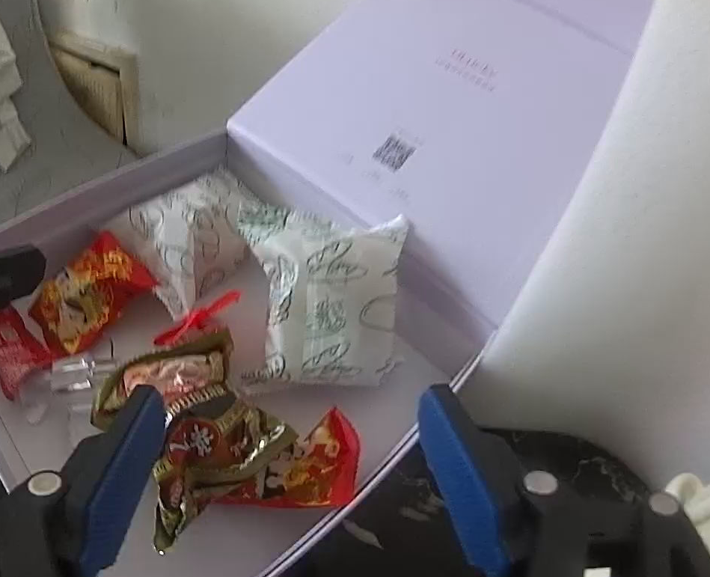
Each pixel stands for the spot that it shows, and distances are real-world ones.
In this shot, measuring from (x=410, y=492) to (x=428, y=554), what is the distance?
0.04m

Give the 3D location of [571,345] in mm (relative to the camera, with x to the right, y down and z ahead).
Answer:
(101, 27, 196)

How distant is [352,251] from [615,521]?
167 mm

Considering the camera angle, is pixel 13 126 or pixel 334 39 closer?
pixel 334 39

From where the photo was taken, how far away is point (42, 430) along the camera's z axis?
0.617ft

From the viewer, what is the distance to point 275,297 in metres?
0.22

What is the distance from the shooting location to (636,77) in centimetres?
12.6

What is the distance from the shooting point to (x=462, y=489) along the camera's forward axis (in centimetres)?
8.7

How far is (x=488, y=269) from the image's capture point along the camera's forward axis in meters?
0.24

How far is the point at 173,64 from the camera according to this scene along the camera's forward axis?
63.6cm

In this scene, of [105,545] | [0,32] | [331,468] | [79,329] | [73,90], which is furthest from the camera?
[73,90]

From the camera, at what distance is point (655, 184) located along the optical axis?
141 millimetres

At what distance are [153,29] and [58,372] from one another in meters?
0.65

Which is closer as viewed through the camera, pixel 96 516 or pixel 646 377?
pixel 96 516

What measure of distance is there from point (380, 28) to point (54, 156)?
0.67m

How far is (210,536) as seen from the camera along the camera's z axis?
18.3 cm

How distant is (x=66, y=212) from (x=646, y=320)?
30.9cm

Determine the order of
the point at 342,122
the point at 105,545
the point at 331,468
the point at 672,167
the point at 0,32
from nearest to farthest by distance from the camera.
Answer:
the point at 105,545, the point at 672,167, the point at 331,468, the point at 342,122, the point at 0,32

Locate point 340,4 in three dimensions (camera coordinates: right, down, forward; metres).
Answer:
(-0.007, -0.324, 0.456)

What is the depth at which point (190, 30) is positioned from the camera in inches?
22.77

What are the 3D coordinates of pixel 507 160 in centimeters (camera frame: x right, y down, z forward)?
(9.0, -7.2, 25.0)

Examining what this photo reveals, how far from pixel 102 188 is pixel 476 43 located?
0.865ft
